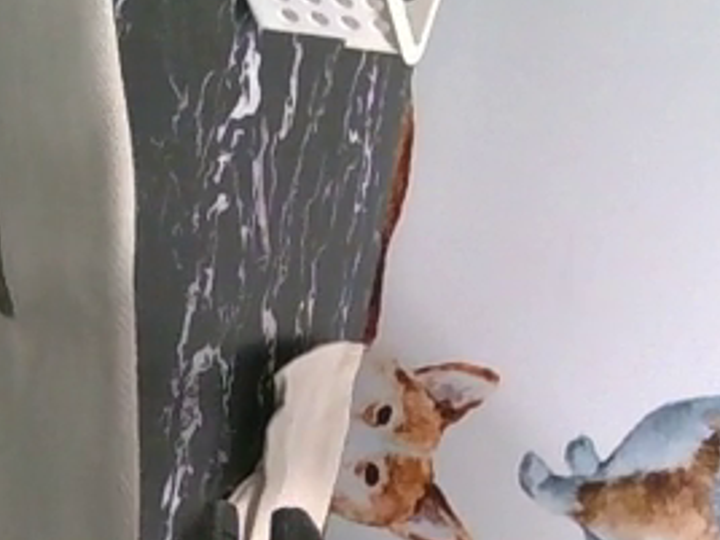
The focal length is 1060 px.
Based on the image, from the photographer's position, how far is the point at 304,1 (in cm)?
49.7

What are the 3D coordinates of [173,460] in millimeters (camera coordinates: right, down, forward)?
(-93, 95, 513)

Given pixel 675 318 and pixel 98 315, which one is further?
pixel 675 318

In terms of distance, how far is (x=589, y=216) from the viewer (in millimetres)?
811

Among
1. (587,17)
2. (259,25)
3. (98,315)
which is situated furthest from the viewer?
(587,17)

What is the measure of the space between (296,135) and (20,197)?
45.1 centimetres

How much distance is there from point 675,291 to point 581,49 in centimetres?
19.6

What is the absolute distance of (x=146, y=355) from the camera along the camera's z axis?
0.472 meters

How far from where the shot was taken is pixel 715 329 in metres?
0.772

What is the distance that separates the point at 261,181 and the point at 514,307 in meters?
0.313

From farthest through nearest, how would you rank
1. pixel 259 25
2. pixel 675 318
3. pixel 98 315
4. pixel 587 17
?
pixel 587 17
pixel 675 318
pixel 259 25
pixel 98 315

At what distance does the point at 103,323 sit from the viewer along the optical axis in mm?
147

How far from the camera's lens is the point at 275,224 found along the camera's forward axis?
592 millimetres

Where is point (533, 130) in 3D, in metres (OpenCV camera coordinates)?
(0.129, -0.104, 0.833)

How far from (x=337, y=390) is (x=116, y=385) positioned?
21.01 inches

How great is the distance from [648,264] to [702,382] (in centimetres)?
9.3

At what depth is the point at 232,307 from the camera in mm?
552

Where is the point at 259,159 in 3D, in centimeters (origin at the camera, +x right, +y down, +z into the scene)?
(-5.4, -5.7, 56.0)

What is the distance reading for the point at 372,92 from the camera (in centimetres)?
71.1

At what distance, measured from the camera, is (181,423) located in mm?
514

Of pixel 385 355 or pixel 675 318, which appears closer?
pixel 675 318

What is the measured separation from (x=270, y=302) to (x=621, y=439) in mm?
319

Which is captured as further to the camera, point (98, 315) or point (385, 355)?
point (385, 355)
